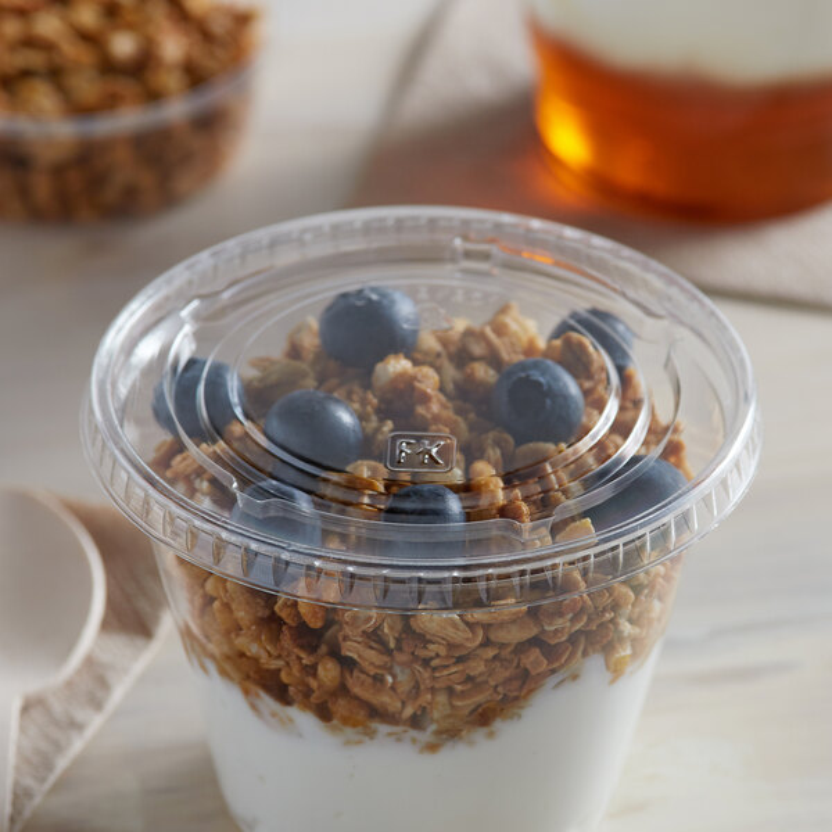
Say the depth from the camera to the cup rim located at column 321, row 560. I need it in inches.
10.9
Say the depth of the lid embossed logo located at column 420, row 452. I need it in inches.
11.5
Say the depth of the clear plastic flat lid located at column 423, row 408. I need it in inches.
11.8
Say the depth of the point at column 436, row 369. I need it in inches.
12.1
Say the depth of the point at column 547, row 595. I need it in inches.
11.0
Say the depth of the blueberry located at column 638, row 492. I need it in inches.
11.4
